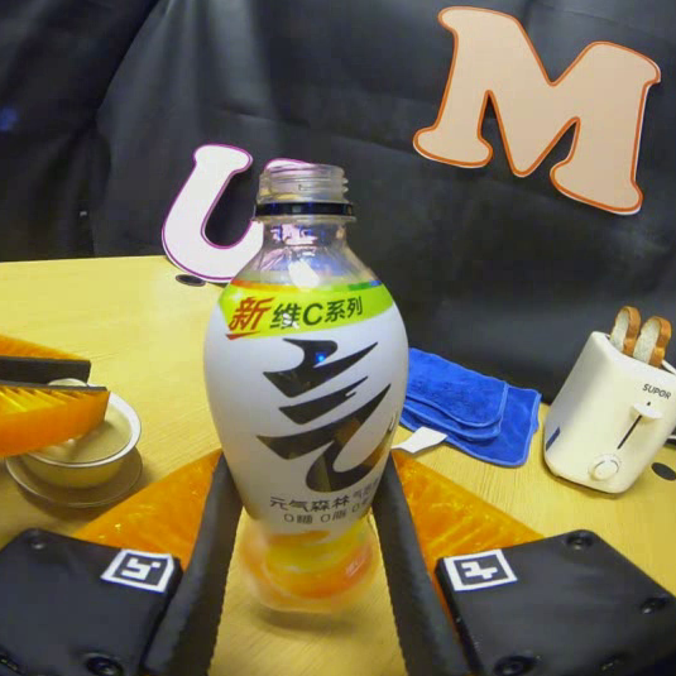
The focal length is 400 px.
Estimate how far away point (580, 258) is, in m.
0.545
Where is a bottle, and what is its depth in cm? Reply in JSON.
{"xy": [307, 331], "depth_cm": 9.3}
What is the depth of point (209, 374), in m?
0.103
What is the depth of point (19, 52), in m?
0.629
